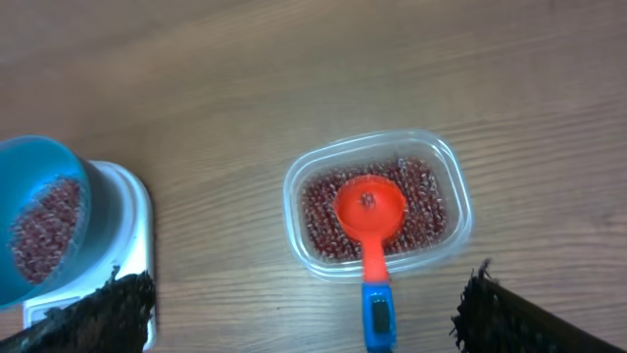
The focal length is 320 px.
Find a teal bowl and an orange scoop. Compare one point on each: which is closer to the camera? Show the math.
Teal bowl: pixel (37, 161), depth ≈ 35.5 cm
Orange scoop: pixel (368, 202), depth ≈ 32.0 cm
Comparison: 32.0 < 35.5
Answer: orange scoop
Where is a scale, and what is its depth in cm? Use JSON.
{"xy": [129, 253], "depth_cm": 35.9}
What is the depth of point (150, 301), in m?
0.094
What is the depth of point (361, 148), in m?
0.301
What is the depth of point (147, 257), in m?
0.361
